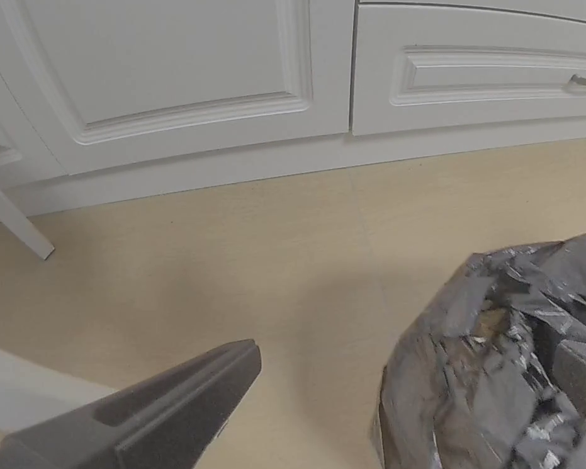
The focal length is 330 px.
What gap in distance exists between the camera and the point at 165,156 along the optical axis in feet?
1.407

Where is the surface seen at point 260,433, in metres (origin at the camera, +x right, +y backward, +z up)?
(-0.046, -0.341, -0.213)

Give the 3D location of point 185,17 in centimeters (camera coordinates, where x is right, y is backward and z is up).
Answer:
(-11.6, -27.7, 19.6)

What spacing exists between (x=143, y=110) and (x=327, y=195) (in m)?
0.268

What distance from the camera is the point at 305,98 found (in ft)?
1.213

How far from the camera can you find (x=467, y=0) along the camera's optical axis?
0.829ft

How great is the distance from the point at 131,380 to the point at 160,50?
364mm

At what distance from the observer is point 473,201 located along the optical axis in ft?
1.441

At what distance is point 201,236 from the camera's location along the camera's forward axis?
473 mm

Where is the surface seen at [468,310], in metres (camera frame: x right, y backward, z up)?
(0.079, -0.136, -0.038)

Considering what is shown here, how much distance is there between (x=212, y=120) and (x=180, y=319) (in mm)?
243

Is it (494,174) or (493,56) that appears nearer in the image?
(493,56)

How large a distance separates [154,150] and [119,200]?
0.143m

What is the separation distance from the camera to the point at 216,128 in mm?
397

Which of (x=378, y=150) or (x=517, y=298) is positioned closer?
(x=517, y=298)

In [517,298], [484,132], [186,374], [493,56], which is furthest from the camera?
[484,132]

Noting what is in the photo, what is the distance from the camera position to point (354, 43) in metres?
0.309

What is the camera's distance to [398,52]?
0.315m

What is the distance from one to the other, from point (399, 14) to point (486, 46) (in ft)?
0.422

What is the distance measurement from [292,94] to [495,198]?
34.2 cm

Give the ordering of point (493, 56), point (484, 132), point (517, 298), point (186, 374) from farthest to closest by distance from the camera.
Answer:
1. point (484, 132)
2. point (493, 56)
3. point (517, 298)
4. point (186, 374)

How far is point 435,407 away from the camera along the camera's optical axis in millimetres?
125
